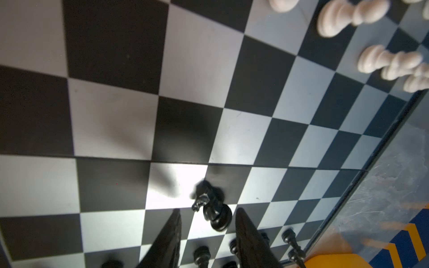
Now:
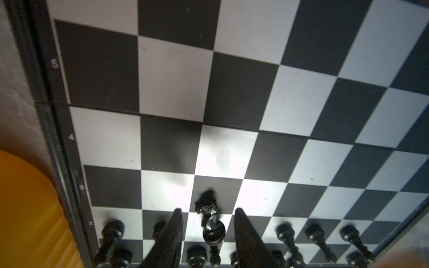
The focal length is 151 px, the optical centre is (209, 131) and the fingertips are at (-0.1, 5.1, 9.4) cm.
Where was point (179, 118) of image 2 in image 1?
[124, 158]
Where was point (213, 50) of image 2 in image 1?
[158, 95]
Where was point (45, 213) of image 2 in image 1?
out of view
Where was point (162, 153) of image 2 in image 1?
[105, 193]
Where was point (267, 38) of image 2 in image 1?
[211, 85]
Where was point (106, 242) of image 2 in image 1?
out of view
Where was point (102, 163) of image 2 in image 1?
[27, 212]
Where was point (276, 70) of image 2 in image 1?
[220, 112]
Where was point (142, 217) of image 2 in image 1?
[85, 260]
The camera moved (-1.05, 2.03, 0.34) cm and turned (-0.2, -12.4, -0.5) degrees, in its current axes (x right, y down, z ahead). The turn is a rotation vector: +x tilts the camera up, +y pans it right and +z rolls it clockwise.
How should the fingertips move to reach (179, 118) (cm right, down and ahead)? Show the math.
In image 1: (124, 158)
Lens distortion: small
Without the rotation = (124, 158) rotated by (0.2, 12.4, 0.5) degrees = (163, 155)
Shift in y = 155 − 118 = 37 px
Pixels from centre = 155 − 131 = 24 px
Depth = (focal length × move down − pixels from centre × move ahead) / shift = (151 × 2.03 − 24 × 0.34) / 37 = (306.53 − 8.16) / 37 = 298.37 / 37 = 8.1 cm
Right of the camera = (x − centre x) × depth / focal length = (179 − 209) × 8.1 / 151 = -1.6 cm
Down from the camera = (y − centre y) × depth / focal length = (118 − 131) × 8.1 / 151 = -0.7 cm
Offset = (right, down, depth) − fingertips = (-1.6, -0.7, 8.1) − (-0.1, 5.1, 9.4) = (-1.5, -5.8, -1.3) cm
Between the fingers? no
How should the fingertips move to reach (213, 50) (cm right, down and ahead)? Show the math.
In image 1: (158, 95)
Lens distortion: small
Without the rotation = (158, 95) rotated by (0.2, 12.4, 0.5) degrees = (193, 96)
Shift in y = 96 − 50 = 46 px
Pixels from centre = 96 − 131 = -35 px
Depth = (focal length × move down − pixels from centre × move ahead) / shift = (151 × 2.03 − (-35) × 0.34) / 46 = (306.53 − (-11.9)) / 46 = 318.43 / 46 = 6.9 cm
Right of the camera ≈ 0.2 cm
Down from the camera ≈ -3.5 cm
Offset = (right, down, depth) − fingertips = (0.2, -3.5, 6.9) − (-0.1, 5.1, 9.4) = (0.3, -8.6, -2.5) cm
Between the fingers? no
